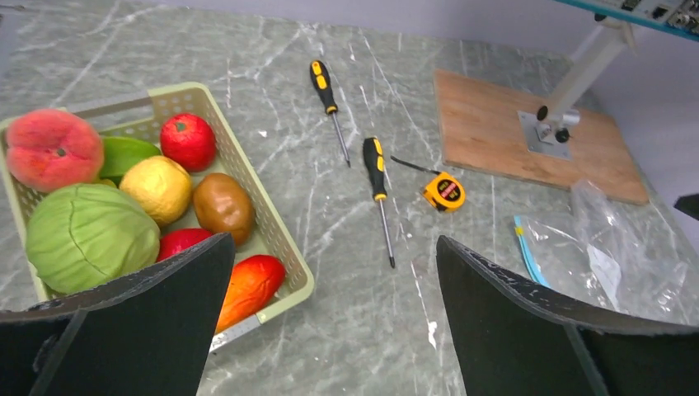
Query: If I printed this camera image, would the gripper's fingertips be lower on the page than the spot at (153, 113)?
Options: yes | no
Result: yes
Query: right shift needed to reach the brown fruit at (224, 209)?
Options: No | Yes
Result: No
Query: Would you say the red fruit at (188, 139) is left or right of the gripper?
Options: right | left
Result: left
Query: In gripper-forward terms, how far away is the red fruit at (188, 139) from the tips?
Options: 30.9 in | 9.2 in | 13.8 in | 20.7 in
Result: 9.2 in
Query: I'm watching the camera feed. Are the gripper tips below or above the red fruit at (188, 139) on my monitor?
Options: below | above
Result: below
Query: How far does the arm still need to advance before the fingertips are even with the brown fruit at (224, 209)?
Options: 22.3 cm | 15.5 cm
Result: 15.5 cm
